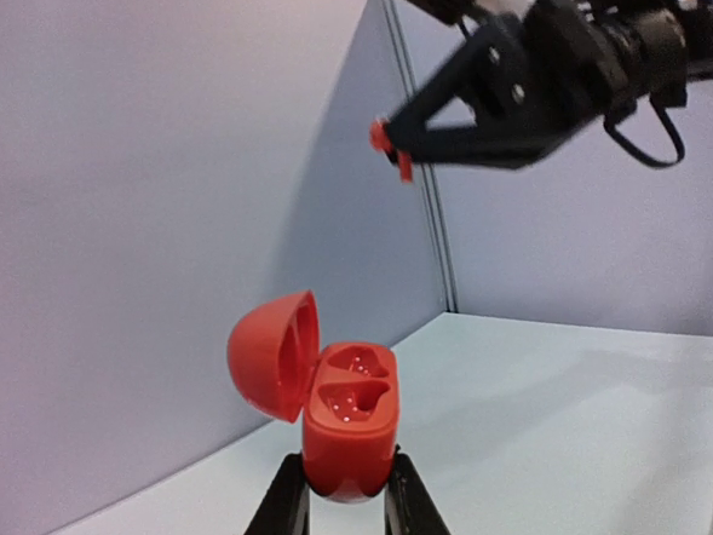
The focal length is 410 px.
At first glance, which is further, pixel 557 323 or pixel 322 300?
pixel 557 323

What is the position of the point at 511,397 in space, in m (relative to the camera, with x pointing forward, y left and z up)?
(0.631, -0.258, -0.216)

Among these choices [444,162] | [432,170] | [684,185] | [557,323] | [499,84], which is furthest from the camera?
[432,170]

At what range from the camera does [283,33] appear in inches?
28.13

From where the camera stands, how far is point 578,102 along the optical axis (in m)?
0.15

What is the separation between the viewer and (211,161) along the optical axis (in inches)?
25.03

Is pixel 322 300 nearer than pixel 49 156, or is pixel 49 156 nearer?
pixel 49 156

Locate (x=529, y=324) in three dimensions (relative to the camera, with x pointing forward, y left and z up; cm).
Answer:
(86.4, -38.7, -12.9)

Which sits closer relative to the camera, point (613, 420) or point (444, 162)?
point (444, 162)

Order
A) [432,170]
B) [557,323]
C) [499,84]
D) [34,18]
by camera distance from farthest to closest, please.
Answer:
[432,170] > [557,323] > [34,18] > [499,84]

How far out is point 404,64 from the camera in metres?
0.95

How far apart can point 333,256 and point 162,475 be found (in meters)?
0.53

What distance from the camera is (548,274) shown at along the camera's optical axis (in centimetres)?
87.7

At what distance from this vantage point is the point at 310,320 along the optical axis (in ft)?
0.33

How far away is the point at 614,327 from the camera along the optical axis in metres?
0.79

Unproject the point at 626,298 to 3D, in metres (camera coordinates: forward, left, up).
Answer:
(0.755, -0.578, -0.068)

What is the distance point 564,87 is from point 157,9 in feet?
2.20

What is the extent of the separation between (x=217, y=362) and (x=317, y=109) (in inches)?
20.38

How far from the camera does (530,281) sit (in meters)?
0.92

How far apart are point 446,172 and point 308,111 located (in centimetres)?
39.6

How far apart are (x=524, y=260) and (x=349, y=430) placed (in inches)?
36.58

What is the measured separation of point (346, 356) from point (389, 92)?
0.94 m

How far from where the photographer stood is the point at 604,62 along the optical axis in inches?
5.28
